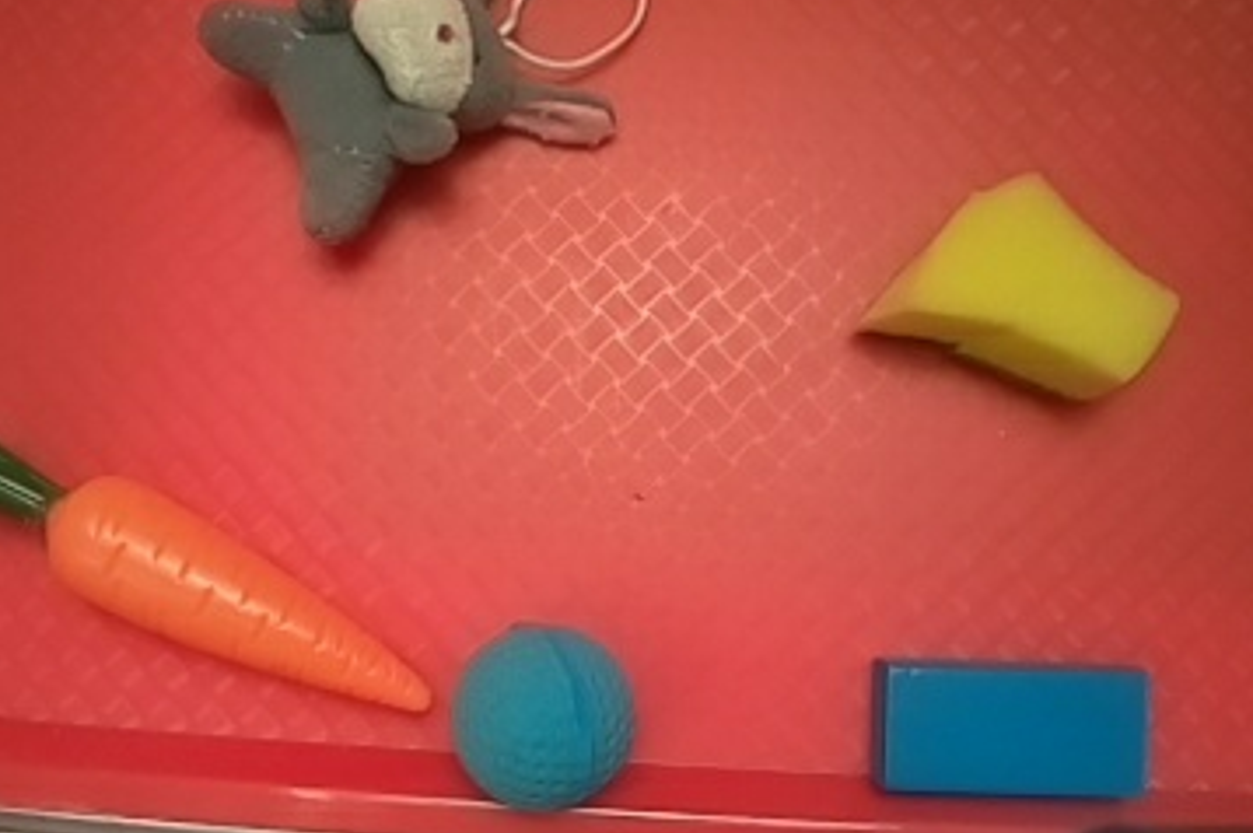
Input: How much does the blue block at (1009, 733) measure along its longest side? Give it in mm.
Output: 65 mm.
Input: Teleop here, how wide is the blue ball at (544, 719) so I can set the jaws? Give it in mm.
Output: 40 mm.
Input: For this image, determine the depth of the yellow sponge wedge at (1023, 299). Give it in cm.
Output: 26.3 cm.
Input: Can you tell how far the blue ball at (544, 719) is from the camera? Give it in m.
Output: 0.250 m.
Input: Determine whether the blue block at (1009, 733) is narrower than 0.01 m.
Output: No.
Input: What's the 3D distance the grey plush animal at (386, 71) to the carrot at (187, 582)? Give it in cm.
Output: 12.7 cm.
